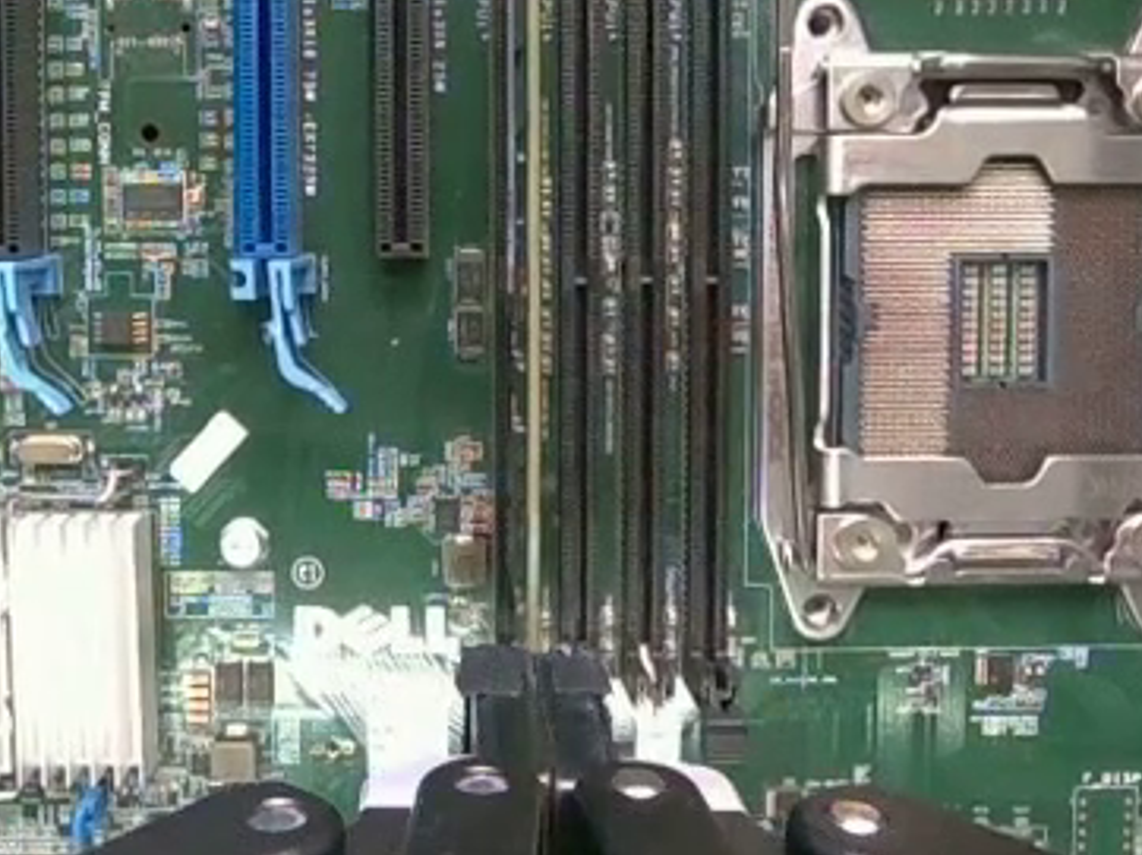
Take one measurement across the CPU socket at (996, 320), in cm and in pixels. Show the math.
Real size ~ 8.3 cm
Opposite edges: (994, 56), (998, 580)
Size in pixels = sqrt((998 - 994)**2 + (580 - 56)**2) = 524 px
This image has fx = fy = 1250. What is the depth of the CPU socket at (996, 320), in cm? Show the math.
Distance = focal length * real size / size in pixels = 1250 * 8.3 / 524 = 19.8 cm
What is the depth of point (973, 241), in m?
0.196
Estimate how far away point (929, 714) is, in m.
0.202
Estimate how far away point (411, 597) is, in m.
0.201
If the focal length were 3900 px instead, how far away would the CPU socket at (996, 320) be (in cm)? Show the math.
Distance = focal length * real size / size in pixels = 3900 * 8.3 / 524 = 61.8 cm
